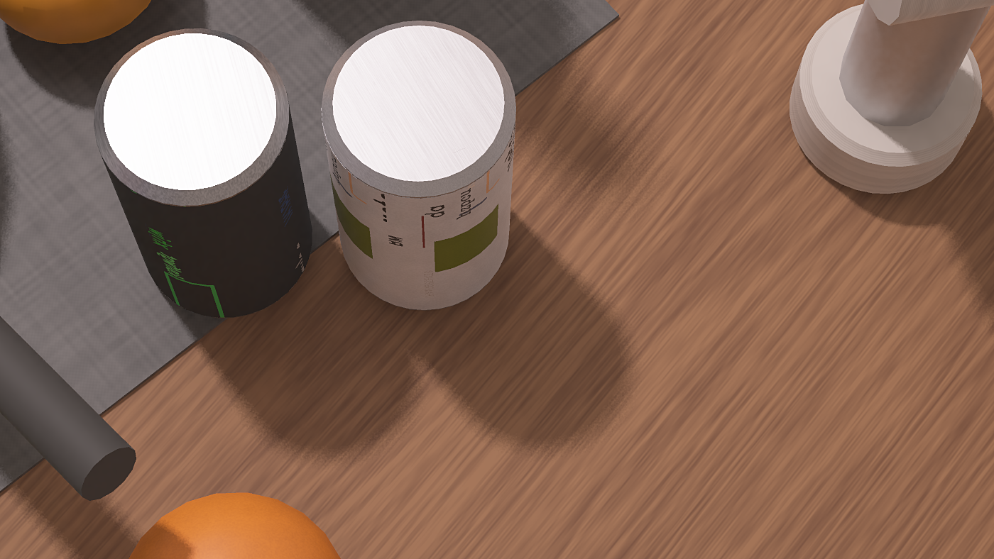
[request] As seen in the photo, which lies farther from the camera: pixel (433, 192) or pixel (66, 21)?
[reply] Pixel (66, 21)
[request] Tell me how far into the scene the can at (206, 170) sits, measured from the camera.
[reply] 68.6 cm
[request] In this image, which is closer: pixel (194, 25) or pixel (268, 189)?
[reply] Pixel (268, 189)
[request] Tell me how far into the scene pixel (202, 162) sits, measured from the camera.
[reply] 68.7 cm
